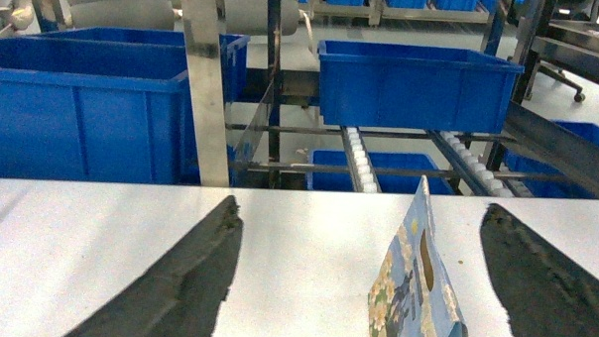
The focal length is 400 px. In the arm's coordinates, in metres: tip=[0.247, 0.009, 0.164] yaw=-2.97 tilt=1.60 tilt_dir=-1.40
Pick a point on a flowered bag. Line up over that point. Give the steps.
Flowered bag: at (417, 294)
Spot straight below the gripper: below the image
Offset right in the image ≈ 0.062 m
Offset up in the image ≈ 0.107 m
Image right, in the arm's axes = (cos(yaw), sin(yaw)) = (cos(-2.97), sin(-2.97)) = (-0.985, -0.171)
Image up, in the arm's axes = (-sin(yaw), cos(yaw)) = (0.171, -0.985)
Move = offset right * image right + offset up * image up = 0.062 * (-0.985, -0.171) + 0.107 * (0.171, -0.985) = (-0.043, -0.116) m
Goal = tip + move = (0.247, 0.009) + (-0.043, -0.116) = (0.204, -0.107) m
Distance to move = sqrt((-0.043)^2 + (-0.116)^2) = 0.124 m
Lined up to begin with (within 0.02 m)? 0.124 >= 0.02, so no
